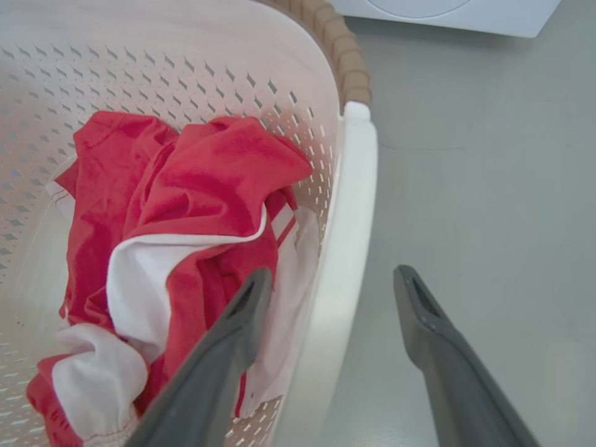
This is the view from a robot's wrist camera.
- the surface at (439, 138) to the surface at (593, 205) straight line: 139 millimeters.
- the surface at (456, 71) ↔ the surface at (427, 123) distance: 65 millimeters.
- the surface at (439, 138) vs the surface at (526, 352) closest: The surface at (526, 352).
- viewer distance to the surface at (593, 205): 228 millimeters.
